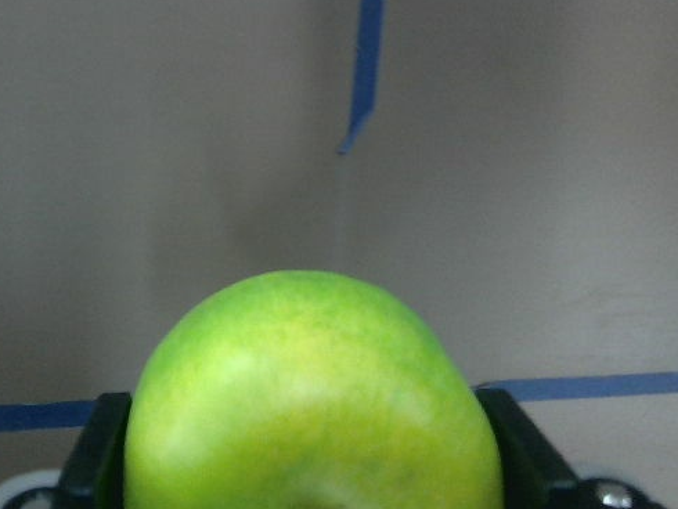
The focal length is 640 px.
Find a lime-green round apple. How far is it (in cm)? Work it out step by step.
Location: (299, 393)
Edges: (136, 391), (471, 391)
Size in pixels = 471 - 136 = 335 px
Physical size ~ 7.9 cm
Distance = focal length * physical size / size in pixels = 640 * 7.9 / 335 = 15.1 cm
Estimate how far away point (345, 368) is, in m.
0.148
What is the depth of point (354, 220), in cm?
24.9
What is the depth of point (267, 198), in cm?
24.1
